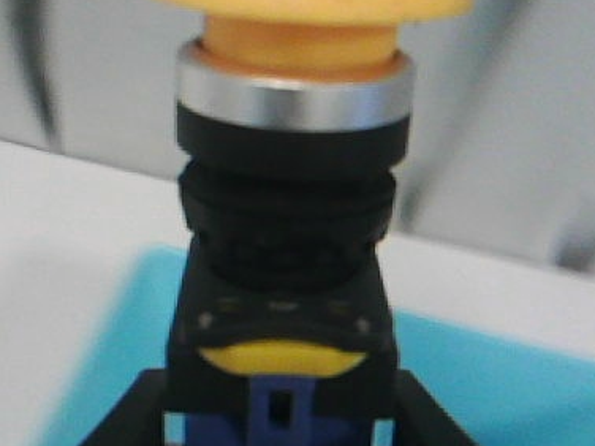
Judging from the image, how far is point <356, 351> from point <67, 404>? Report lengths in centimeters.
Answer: It comes to 22.9 cm.
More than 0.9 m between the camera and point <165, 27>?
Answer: no
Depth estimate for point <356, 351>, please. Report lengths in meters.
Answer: It's about 0.092 m away.
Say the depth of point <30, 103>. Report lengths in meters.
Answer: The camera is 0.502 m from point <30, 103>.
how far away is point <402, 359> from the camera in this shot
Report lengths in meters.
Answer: 0.360 m or so.
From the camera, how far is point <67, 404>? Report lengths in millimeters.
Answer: 293 mm or so.
